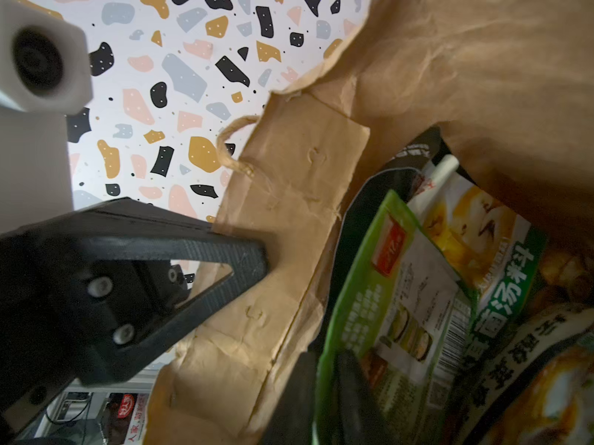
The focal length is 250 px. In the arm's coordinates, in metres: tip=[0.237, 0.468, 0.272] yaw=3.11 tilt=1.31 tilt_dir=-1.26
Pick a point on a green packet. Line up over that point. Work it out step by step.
Green packet: at (392, 308)
Spot straight below the gripper: (391, 376)
Gap right in the picture: about 0.016 m
Gap up in the picture: about 0.022 m
Picture right, in the arm's axes = (cos(yaw), sin(yaw)) = (cos(3.11), sin(3.11)) = (-1.000, 0.032)
Picture up, in the arm's axes = (-sin(yaw), cos(yaw)) = (-0.032, -1.000)
Move = gap right * picture right + gap up * picture up = 0.016 * (-1.000, 0.032) + 0.022 * (-0.032, -1.000) = (-0.017, -0.021) m
Goal = tip + move = (0.237, 0.468) + (-0.017, -0.021) = (0.220, 0.447) m
Length of the move = sqrt((-0.017)^2 + (-0.021)^2) = 0.027 m
Already lined up (within 0.02 m)? 0.027 >= 0.02, so no
